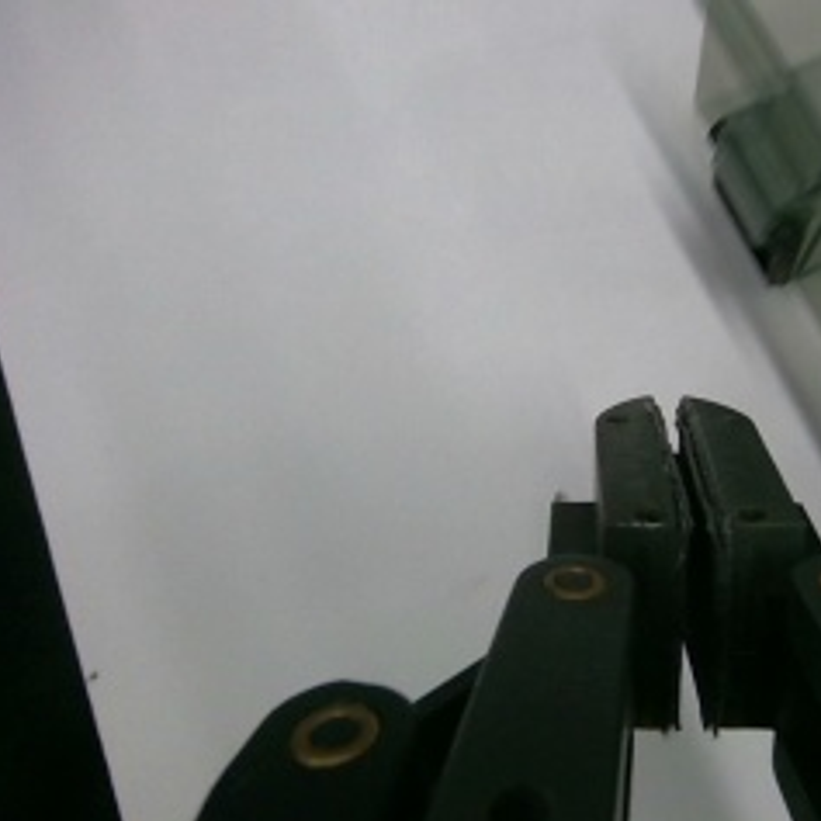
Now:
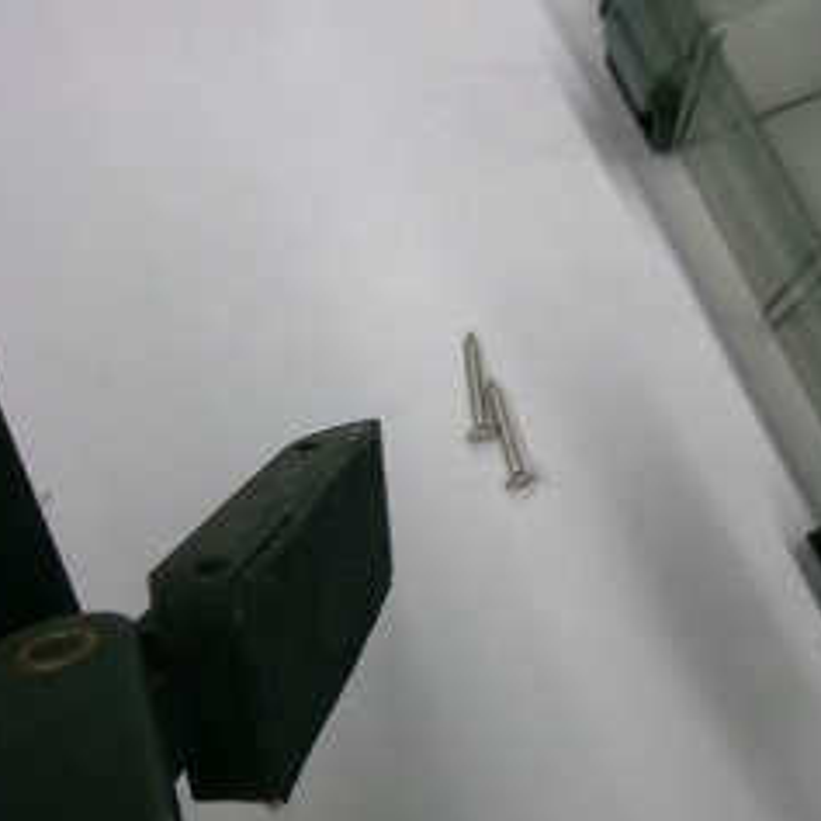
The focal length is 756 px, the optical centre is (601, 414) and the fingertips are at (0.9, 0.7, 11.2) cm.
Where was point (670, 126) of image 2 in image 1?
[790, 260]
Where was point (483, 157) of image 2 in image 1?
[575, 292]
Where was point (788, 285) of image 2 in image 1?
out of view
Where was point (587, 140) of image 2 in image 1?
[691, 269]
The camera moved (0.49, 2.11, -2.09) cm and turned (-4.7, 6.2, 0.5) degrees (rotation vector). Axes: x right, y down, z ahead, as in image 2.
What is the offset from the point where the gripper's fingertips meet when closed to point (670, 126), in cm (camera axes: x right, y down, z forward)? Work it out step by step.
In image 1: (790, 260)
Lens distortion: small
Without the rotation = (790, 260) rotated by (4.7, -6.2, -0.5) degrees = (706, 197)
Disparity in y = 197 - 126 = 71 px
Pixels from centre = 197 - 414 = -217 px
Depth = (focal length * move down - pixels from centre * move ahead) / disparity = (756 * 2.11 - (-217) * (-2.09)) / 71 = (1595.16 - 453.53) / 71 = 1141.63 / 71 = 16.1 cm
Right of the camera = (x - centre x) * depth / focal length = (670 - 601) * 16.1 / 756 = 1.5 cm
Down from the camera = (y - centre y) * depth / focal length = (126 - 414) * 16.1 / 756 = -6.1 cm
From the fingertips = (right, down, depth) - fingertips = (1.5, -6.1, 16.1) - (0.9, 0.7, 11.2) = (0.6, -6.8, 4.9) cm
Is that point where the fingertips would close? no
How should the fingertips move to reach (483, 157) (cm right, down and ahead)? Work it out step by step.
In image 1: (575, 292)
Lens distortion: small
Without the rotation = (575, 292) rotated by (4.7, -6.2, -0.5) degrees = (490, 226)
Disparity in y = 226 - 157 = 69 px
Pixels from centre = 226 - 414 = -188 px
Depth = (focal length * move down - pixels from centre * move ahead) / disparity = (756 * 2.11 - (-188) * (-2.09)) / 69 = (1595.16 - 392.92) / 69 = 1202.24 / 69 = 17.4 cm
Right of the camera = (x - centre x) * depth / focal length = (483 - 601) * 17.4 / 756 = -2.7 cm
Down from the camera = (y - centre y) * depth / focal length = (157 - 414) * 17.4 / 756 = -5.9 cm
From the fingertips = (right, down, depth) - fingertips = (-2.7, -5.9, 17.4) - (0.9, 0.7, 11.2) = (-3.6, -6.6, 6.2) cm
Is that point where the fingertips would close? no
